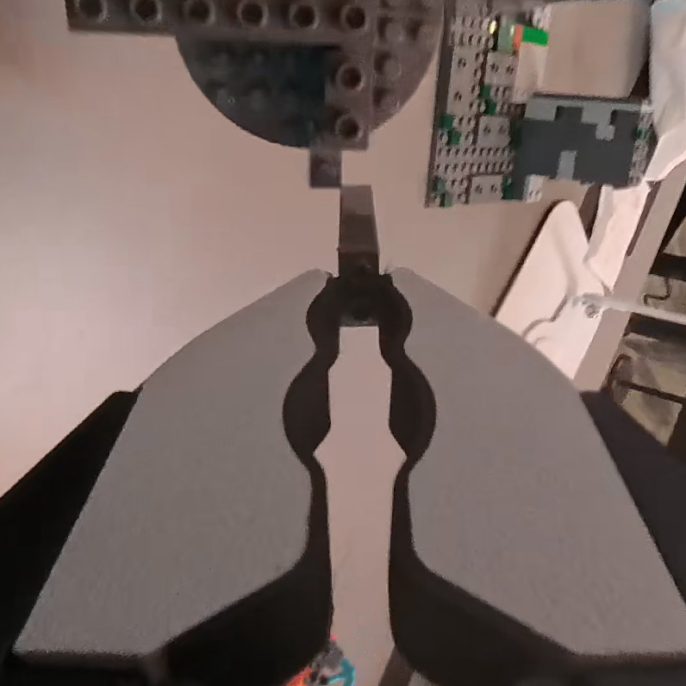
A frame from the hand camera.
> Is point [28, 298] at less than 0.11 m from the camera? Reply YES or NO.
NO.
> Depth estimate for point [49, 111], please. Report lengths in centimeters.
About 21.0 cm.
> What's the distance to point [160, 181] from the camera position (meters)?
Roughly 0.245 m.
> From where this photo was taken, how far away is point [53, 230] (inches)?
Point [53, 230] sits about 8.7 in away.
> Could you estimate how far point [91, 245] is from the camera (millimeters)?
232 mm from the camera.
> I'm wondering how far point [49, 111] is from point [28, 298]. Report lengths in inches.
Estimated: 2.3 in.
